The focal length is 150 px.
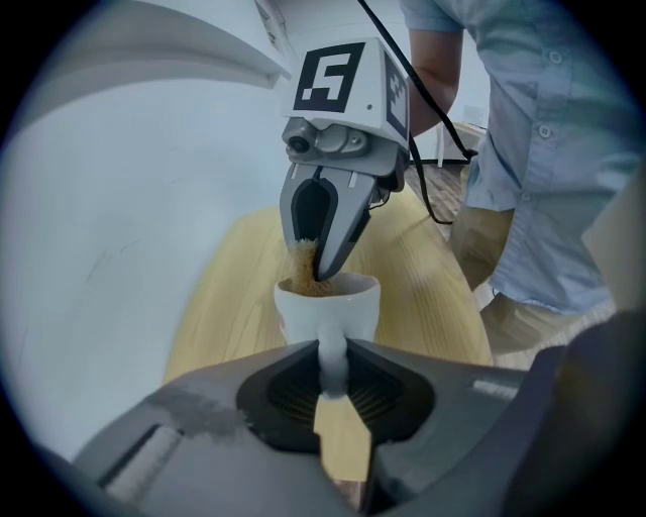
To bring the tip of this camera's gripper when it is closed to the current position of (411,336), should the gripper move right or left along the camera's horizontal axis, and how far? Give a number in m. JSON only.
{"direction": "right", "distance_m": 0.099}

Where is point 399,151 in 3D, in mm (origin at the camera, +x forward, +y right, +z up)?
(94, 56, 83)

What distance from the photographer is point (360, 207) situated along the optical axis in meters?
0.11

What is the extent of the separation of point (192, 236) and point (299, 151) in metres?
0.44

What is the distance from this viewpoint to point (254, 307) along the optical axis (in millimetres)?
258

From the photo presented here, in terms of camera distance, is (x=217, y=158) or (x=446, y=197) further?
(x=446, y=197)

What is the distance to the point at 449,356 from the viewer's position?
134mm

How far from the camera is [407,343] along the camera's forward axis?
16.2 centimetres

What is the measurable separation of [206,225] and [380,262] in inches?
20.17

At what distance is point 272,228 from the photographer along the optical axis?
1.349ft

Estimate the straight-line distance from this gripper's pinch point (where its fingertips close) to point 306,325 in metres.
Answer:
0.03

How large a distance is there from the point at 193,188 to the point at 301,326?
0.53 metres

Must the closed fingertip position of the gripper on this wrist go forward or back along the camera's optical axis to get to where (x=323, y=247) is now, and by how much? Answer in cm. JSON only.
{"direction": "forward", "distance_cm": 2.2}

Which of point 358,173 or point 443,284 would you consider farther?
point 443,284

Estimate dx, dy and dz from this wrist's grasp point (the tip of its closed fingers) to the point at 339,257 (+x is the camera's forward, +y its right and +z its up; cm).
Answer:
(1.9, 0.4, 5.6)

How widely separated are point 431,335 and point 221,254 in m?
0.52

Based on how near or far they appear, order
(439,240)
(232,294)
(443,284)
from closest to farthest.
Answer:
(443,284) < (439,240) < (232,294)

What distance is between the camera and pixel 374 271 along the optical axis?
9.49 inches

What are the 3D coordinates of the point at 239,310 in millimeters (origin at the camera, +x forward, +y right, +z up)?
(262, -165, -94)

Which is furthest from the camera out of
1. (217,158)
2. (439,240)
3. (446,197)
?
(446,197)

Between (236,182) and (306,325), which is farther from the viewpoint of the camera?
(236,182)

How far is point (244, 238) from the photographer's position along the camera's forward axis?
1.375ft

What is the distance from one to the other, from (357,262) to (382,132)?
20.0 centimetres

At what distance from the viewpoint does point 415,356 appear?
0.07 meters

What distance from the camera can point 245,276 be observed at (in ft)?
1.04

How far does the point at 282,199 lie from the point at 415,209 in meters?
0.30

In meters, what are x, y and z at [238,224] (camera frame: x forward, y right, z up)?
(0.502, -0.316, 0.133)
